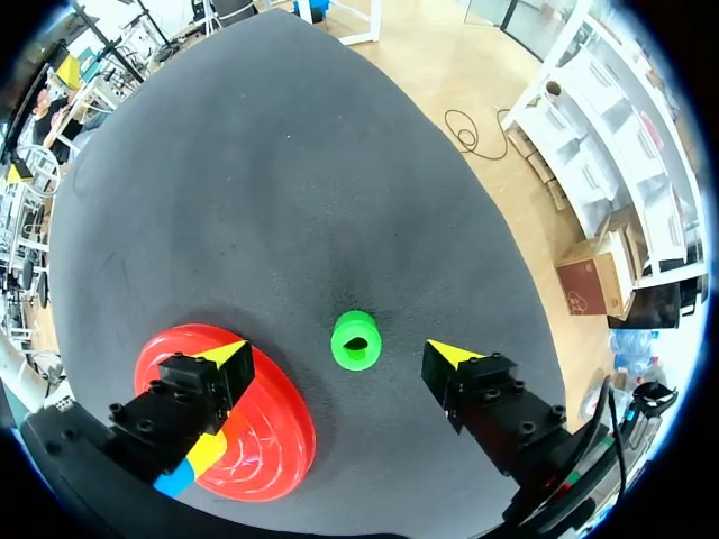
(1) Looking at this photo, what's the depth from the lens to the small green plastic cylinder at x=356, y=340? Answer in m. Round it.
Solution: The camera is 0.11 m from the small green plastic cylinder at x=356, y=340.
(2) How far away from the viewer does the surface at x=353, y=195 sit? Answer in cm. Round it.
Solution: About 16 cm.
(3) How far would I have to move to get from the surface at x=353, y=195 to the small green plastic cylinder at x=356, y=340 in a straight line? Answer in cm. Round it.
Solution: It comes to 10 cm.
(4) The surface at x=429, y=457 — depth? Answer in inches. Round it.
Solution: Close to 5 in.
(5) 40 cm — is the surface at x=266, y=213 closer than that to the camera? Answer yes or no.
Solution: Yes.
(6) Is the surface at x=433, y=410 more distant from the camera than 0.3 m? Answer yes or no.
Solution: No.
